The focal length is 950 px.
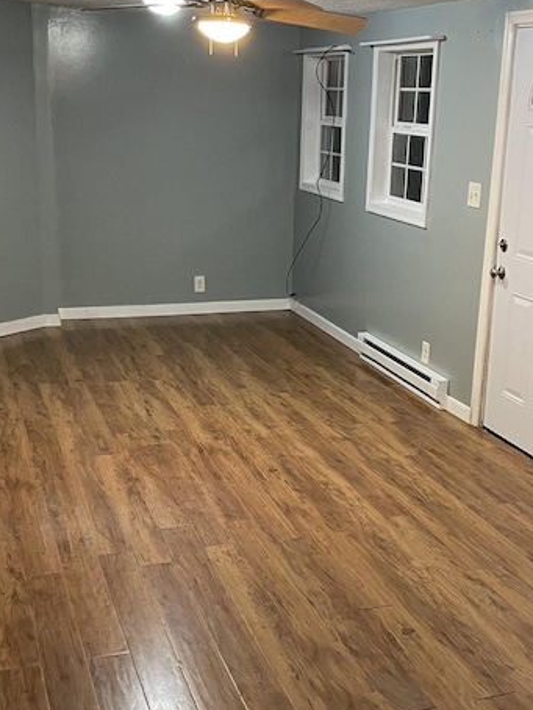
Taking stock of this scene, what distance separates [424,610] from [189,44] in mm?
5058

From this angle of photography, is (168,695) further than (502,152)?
No

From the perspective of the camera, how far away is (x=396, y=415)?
17.5ft

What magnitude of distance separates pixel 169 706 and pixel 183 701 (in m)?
0.04

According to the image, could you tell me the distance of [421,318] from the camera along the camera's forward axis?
568 cm

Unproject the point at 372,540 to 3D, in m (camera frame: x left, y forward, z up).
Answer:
(-0.43, 3.77, -0.75)

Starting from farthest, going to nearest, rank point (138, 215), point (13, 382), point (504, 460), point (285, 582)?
point (138, 215)
point (13, 382)
point (504, 460)
point (285, 582)

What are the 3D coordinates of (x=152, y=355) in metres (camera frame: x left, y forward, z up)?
(0.75, 6.34, -0.01)

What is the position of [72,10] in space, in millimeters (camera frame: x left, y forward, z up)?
(1309, 6668, 2340)

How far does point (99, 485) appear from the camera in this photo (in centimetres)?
428

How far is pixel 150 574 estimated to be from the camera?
11.4 feet

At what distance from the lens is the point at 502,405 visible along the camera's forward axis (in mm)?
4921

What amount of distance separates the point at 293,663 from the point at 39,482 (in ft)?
5.92

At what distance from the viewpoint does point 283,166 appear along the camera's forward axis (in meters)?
7.48

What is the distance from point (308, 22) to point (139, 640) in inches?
97.8

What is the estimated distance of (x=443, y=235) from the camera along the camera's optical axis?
5376 mm

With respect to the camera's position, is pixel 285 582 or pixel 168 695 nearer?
pixel 168 695

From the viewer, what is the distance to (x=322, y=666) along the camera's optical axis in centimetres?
290

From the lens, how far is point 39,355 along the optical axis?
6.25 m

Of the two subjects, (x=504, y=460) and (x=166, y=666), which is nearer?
(x=166, y=666)

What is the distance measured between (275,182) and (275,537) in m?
4.25

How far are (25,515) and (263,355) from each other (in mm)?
2776

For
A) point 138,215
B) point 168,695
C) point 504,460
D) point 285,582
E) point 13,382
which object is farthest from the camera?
point 138,215
